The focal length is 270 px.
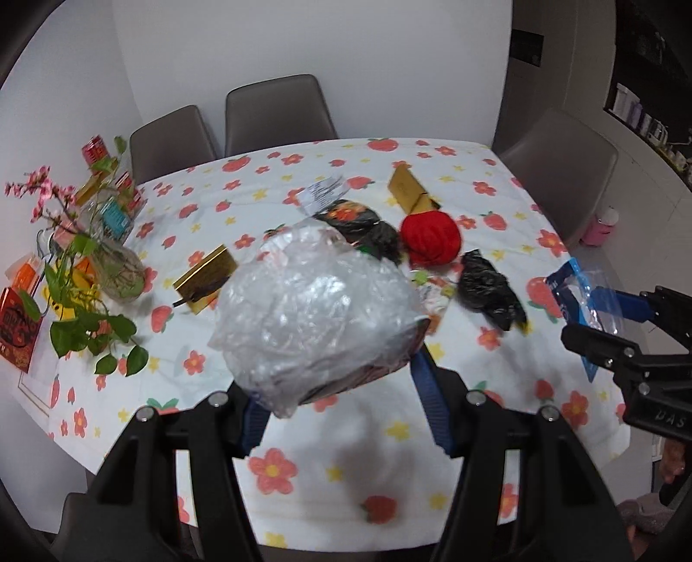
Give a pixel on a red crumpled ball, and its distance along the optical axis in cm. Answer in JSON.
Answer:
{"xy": [430, 238], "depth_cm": 31.7}

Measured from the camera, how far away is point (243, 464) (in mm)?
219

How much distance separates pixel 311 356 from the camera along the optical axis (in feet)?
0.229

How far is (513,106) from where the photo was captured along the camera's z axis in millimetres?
829

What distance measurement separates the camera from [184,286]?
31.3cm

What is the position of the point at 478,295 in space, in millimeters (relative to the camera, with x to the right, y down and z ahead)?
(159, 18, 294)

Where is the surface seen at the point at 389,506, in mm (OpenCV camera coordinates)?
(42, 224, 189)

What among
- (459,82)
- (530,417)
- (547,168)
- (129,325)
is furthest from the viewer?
(459,82)

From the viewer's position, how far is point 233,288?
0.258 ft

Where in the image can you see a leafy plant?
[117,268]

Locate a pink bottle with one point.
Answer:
(599,227)

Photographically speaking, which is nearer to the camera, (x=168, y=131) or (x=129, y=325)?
(x=129, y=325)

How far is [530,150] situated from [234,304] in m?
1.211

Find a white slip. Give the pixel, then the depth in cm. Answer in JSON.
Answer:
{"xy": [322, 193], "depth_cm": 44.0}

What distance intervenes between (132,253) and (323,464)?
44.8 cm

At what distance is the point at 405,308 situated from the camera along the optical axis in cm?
7.9

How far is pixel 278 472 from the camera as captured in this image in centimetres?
21.5

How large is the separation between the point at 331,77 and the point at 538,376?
3.826 ft

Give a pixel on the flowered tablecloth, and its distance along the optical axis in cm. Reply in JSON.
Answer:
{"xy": [329, 471], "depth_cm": 21.6}

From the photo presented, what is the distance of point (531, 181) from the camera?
2.879 ft

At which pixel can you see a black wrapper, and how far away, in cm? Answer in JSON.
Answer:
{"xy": [489, 290], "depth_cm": 28.7}

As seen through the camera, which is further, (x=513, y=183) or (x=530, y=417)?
(x=513, y=183)

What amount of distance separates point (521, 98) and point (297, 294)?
131.2cm
